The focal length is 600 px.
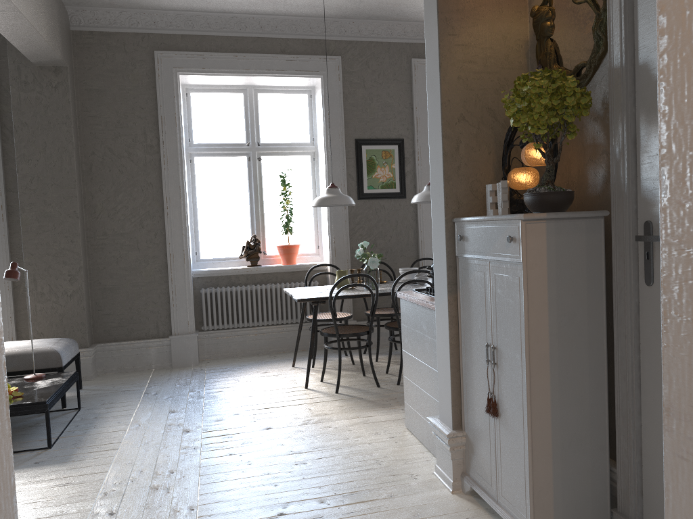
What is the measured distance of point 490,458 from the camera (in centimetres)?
255

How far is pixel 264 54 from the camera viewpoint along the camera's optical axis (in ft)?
19.0

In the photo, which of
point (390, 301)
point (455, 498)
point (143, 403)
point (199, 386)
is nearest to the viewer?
point (455, 498)

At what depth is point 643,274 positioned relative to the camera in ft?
7.03

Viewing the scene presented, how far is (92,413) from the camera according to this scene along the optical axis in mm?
4350

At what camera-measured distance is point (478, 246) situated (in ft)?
8.30

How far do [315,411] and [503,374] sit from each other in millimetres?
2076

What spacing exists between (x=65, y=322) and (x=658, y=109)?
544 cm

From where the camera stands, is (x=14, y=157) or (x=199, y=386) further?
(x=14, y=157)

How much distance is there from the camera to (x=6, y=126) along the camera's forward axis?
5287 mm

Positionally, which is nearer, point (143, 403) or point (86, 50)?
point (143, 403)

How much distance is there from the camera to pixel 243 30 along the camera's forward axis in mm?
5753

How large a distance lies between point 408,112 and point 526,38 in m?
3.44

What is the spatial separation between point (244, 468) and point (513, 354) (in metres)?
1.71

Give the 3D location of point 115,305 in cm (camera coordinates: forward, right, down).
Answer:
(558, -239, 43)

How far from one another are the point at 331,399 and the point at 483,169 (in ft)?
7.64

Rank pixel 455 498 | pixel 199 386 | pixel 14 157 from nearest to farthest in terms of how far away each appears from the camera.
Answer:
1. pixel 455 498
2. pixel 199 386
3. pixel 14 157

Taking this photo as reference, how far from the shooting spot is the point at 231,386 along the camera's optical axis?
492 centimetres

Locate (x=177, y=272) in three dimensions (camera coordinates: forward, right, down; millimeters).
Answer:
(5683, -1846, 125)

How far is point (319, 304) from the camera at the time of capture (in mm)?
6294

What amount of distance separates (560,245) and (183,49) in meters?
4.64

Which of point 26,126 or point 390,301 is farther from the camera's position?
point 390,301

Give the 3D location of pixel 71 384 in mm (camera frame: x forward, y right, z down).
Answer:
(4227, -2123, 885)
